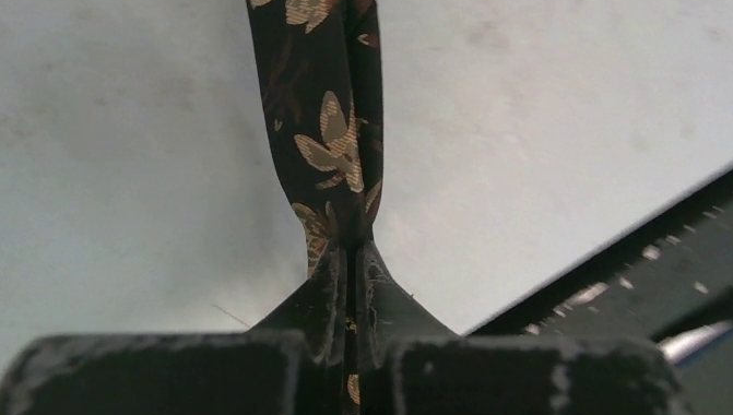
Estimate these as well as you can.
Query: Ranking the surface at (390, 186) and the fabric at pixel (316, 73) by distance from the camera, which comes out farther?
Result: The surface at (390, 186).
Query: How far off is the surface at (192, 230) from whoever took this picture?
Result: ~18 centimetres.
Query: distance from camera to the surface at (412, 225)?
Result: ~19 centimetres.
Query: How far away from the viewer does the surface at (44, 80) sit?
Result: ~16 centimetres.
Query: If I'm looking through this camera, how far away is the surface at (560, 330)?
Result: ~21 centimetres.
Query: What's the as-the-crow-flies distance from the surface at (390, 186) to the surface at (192, 230)?
Result: ~8 centimetres.
